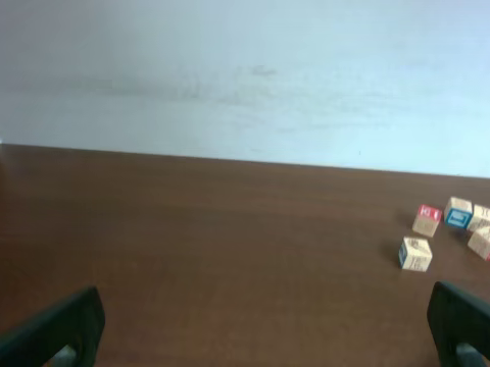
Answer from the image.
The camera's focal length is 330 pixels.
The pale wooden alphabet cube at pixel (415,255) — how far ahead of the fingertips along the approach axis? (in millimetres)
262

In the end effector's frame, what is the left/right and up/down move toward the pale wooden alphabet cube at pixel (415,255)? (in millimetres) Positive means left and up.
-186, -190

